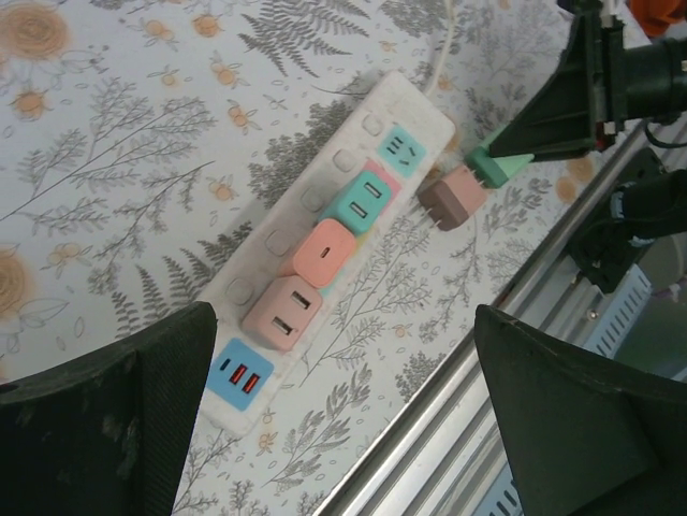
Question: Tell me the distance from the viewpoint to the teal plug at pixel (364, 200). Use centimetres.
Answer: 26.6 cm

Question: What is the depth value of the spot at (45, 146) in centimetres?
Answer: 27.4 cm

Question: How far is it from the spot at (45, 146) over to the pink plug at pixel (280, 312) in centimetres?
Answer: 19.5 cm

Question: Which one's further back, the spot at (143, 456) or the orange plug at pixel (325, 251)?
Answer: The orange plug at pixel (325, 251)

